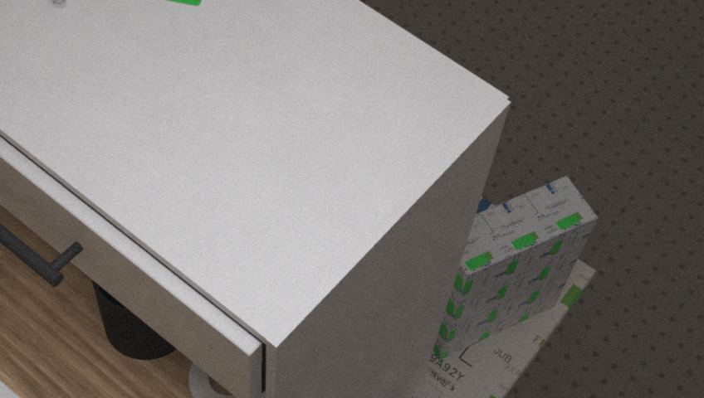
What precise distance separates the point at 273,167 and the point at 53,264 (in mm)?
172

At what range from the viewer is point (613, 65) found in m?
2.352

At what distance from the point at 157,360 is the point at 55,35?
0.278 metres

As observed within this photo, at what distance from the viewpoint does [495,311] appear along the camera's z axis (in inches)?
48.31

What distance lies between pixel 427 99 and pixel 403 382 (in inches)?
16.91

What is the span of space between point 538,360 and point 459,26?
807 millimetres

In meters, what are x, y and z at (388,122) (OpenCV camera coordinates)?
(0.027, -0.057, 0.797)

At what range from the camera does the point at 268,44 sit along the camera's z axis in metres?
0.830

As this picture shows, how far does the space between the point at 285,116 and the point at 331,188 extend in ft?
0.234

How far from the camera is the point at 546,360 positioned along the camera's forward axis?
6.402 feet

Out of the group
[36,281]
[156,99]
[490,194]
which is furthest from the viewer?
[490,194]

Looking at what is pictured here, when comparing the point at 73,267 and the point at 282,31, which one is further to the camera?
the point at 73,267

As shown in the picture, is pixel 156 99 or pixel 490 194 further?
pixel 490 194

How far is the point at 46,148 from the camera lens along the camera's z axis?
29.99 inches

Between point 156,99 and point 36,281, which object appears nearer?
point 156,99

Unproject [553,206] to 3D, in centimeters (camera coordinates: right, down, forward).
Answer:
(21.5, 0.8, 115.2)

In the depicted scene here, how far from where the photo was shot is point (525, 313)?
1.287 m

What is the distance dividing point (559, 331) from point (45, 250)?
48.90 inches

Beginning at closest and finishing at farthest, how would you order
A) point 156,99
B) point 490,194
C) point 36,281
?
point 156,99
point 36,281
point 490,194

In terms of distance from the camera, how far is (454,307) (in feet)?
3.814

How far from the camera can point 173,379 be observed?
0.890 metres

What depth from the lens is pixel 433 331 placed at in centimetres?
111.6

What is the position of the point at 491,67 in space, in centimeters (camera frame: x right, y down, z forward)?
(30.1, -28.3, 232.4)
